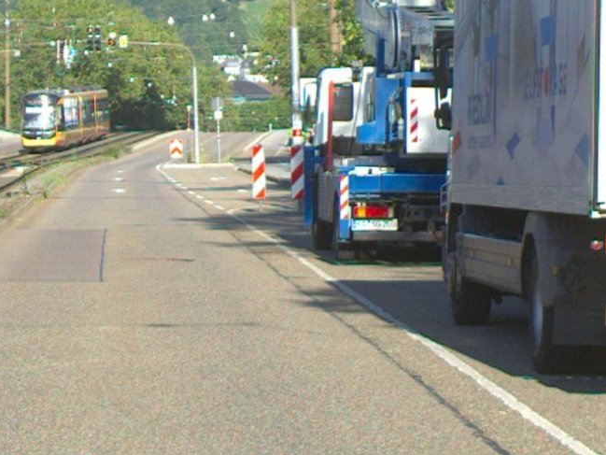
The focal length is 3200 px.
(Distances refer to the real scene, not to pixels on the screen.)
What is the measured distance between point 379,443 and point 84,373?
4.45 m

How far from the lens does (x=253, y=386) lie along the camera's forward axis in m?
19.0

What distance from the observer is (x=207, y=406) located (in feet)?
57.9

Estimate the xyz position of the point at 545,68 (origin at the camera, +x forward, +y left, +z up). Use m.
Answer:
(20.83, -1.57, 1.02)

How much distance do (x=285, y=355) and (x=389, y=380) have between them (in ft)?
7.21

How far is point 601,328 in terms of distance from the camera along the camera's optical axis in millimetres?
19804

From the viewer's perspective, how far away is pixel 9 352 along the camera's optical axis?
71.0 feet

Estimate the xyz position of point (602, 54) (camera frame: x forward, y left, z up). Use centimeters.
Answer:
(1823, -170, 97)

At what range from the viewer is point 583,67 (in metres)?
19.2

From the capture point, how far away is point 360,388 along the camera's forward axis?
62.0 ft

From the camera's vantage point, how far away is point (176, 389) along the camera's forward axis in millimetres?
18545

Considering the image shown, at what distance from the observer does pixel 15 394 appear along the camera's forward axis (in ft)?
59.8

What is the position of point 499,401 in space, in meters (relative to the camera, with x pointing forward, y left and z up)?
(18.09, -1.10, -0.97)

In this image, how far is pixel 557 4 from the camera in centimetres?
2041
